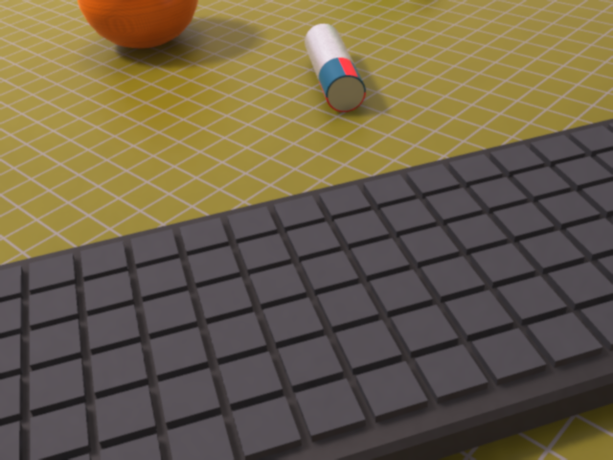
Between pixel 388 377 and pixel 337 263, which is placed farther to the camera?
pixel 337 263

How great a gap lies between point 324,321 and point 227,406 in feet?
0.146

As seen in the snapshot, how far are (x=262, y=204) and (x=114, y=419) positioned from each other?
0.114m

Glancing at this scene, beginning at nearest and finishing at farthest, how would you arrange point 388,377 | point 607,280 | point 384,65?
1. point 388,377
2. point 607,280
3. point 384,65

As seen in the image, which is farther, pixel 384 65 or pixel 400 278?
pixel 384 65

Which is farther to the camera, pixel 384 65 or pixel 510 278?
pixel 384 65

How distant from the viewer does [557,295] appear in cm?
24.5

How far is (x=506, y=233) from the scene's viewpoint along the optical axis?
0.273 m

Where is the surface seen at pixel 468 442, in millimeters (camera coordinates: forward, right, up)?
(213, 47, -61)

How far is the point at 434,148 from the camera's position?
35.0cm

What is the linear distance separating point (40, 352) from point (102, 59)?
0.270 meters

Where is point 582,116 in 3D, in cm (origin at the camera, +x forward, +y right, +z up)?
(36.2, 13.5, 5.6)

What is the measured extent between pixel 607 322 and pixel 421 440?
72 millimetres

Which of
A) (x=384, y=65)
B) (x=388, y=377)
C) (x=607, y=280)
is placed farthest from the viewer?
(x=384, y=65)

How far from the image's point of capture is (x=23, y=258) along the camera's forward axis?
307 mm

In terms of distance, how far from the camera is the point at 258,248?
0.272m

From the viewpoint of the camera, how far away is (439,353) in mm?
225

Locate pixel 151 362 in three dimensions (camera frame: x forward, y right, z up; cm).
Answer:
(23.5, -4.9, -4.2)

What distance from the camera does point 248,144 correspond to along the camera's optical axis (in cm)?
36.6

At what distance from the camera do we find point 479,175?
11.76 inches

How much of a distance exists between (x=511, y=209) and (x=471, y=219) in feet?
0.055

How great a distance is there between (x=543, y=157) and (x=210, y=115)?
0.575 feet

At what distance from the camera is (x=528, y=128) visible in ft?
1.172
